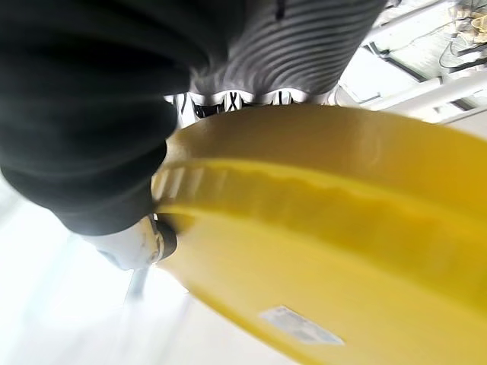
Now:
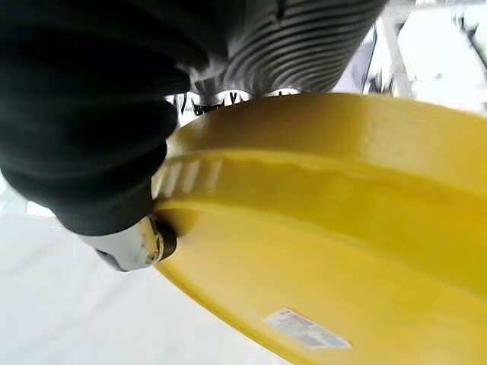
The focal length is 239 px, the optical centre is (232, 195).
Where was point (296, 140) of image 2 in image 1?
moved
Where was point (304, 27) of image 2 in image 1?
on the gripper
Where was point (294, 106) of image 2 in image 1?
on the gripper
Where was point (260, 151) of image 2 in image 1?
moved
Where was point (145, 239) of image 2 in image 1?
on the gripper
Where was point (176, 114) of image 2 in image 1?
on the gripper
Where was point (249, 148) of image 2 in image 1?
moved
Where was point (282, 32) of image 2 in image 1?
on the gripper
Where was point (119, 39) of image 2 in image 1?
on the gripper
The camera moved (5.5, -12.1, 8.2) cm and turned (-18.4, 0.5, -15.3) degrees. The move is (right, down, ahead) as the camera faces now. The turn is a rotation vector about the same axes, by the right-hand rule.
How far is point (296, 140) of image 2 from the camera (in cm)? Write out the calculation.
Match in image 1: it moved, so can't triangulate
Estimated depth: about 6.2 cm
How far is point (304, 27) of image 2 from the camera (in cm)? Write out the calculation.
Match in image 1: it moves with the camera, so can't triangulate
Estimated depth: about 6.2 cm
